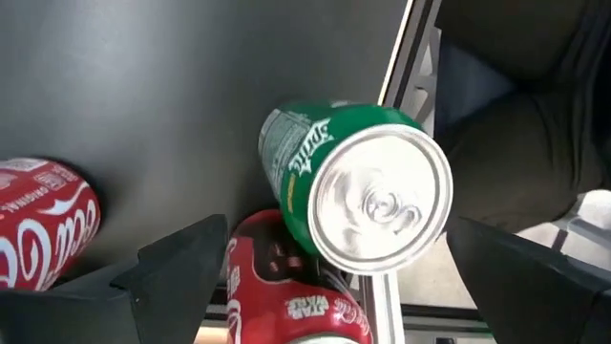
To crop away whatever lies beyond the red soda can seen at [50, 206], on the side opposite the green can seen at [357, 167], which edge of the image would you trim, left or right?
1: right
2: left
2: left
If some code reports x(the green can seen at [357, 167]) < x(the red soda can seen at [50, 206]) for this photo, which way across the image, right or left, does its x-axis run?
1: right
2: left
2: left
